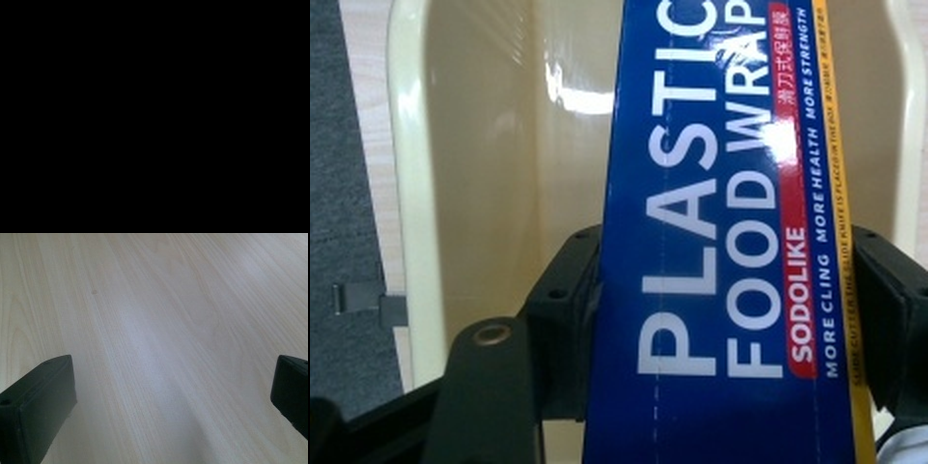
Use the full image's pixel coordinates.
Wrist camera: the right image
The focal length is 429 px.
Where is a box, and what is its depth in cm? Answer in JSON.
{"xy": [724, 228], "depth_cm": 9.0}
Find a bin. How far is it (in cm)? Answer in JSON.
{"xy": [458, 169], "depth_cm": 14.5}
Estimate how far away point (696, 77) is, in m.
0.11
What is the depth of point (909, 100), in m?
0.14
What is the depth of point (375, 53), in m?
0.25
